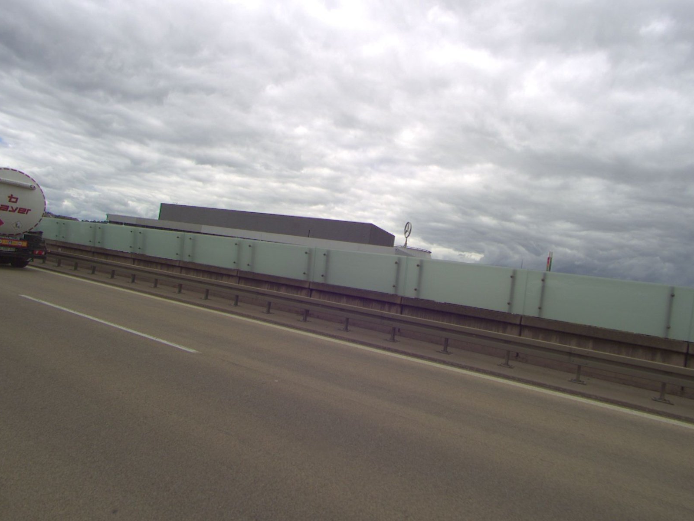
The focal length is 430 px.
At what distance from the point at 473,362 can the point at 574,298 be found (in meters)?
2.60

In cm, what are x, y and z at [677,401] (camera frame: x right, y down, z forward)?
(595, 244, 750)

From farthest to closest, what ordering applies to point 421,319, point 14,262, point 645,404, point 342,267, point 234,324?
point 14,262, point 342,267, point 421,319, point 234,324, point 645,404

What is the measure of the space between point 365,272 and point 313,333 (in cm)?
252

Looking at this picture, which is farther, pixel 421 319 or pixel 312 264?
pixel 312 264

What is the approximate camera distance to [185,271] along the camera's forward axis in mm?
15842

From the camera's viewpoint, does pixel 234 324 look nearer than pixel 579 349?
No

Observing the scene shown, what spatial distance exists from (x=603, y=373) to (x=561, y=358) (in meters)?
1.55

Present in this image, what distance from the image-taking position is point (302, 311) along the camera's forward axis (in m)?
12.9

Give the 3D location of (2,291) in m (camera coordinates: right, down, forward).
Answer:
(-7.96, 0.69, 10.11)

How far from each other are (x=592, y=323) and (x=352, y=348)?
5083 millimetres

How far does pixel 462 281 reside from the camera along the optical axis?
33.9ft

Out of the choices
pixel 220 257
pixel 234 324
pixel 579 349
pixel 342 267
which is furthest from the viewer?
pixel 220 257

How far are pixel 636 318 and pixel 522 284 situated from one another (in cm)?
224

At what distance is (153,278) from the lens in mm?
14678

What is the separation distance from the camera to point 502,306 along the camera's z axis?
387 inches

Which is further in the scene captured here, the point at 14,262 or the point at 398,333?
the point at 14,262

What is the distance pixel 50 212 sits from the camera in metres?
15.6

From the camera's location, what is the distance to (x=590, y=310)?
29.1 ft

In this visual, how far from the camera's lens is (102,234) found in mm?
18790

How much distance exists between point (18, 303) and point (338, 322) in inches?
286

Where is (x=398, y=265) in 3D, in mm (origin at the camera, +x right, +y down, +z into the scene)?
(1383, 146, 11365)

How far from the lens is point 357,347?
9106mm
